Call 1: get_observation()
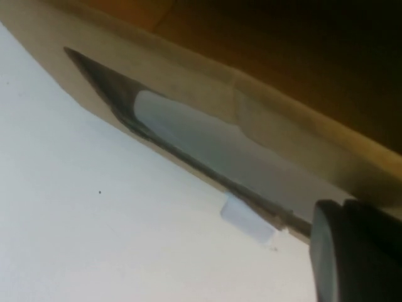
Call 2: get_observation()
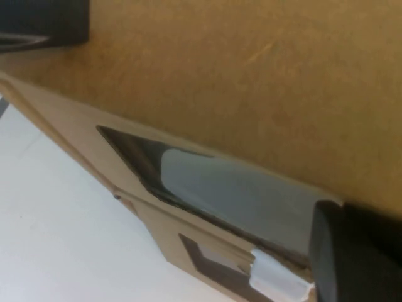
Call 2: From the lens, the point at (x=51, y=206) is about 52.7 centimeters away.
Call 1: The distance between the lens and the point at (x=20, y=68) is 52.9 centimeters.
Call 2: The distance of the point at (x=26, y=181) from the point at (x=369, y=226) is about 55.6 centimeters.
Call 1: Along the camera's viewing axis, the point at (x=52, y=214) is 43.9 centimeters out.
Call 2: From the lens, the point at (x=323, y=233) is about 10.4 centimeters away.
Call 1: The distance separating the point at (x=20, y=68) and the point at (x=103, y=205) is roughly 24.2 centimeters.
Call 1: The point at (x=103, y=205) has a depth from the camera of 43.6 centimeters.
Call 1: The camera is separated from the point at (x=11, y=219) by 44.3 centimeters.
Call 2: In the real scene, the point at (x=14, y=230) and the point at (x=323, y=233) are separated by 50.8 centimeters, point to point.
